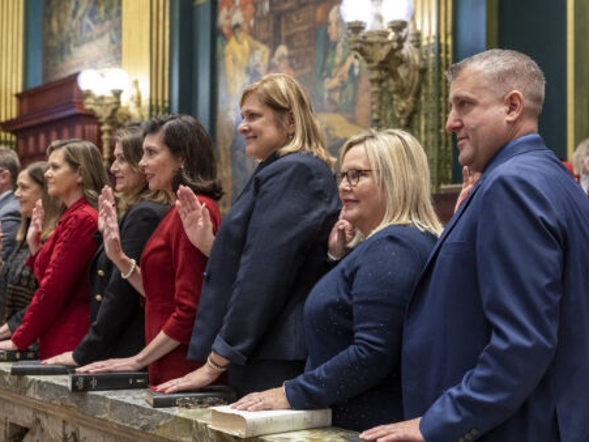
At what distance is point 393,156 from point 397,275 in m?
0.34

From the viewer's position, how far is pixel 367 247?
2200mm

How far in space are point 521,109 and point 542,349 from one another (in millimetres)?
542

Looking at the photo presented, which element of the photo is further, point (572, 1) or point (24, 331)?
point (572, 1)

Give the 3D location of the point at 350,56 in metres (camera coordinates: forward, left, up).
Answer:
(8.40, -0.54, 1.57)

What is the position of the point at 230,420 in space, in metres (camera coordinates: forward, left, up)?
(2.20, 0.16, -0.50)

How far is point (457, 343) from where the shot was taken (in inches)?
72.0

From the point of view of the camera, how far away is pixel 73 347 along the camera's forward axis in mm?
3763

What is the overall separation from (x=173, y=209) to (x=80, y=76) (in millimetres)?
8017

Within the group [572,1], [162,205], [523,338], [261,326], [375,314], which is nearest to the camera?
[523,338]

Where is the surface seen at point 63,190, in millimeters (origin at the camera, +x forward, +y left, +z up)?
(3985, 1039, 138)

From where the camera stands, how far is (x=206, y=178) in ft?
10.6

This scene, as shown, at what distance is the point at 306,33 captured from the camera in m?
8.98

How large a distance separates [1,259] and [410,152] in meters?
3.08

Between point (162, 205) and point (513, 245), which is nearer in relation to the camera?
point (513, 245)

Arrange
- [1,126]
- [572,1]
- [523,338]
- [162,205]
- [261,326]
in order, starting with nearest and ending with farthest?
[523,338] < [261,326] < [162,205] < [572,1] < [1,126]

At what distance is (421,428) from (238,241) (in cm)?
109

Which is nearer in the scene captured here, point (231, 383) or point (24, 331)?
point (231, 383)

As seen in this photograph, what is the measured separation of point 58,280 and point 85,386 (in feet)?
2.53

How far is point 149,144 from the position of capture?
3.19 meters

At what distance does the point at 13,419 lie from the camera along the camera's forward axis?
12.1 ft

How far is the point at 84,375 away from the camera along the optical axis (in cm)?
300

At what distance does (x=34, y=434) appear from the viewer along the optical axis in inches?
139
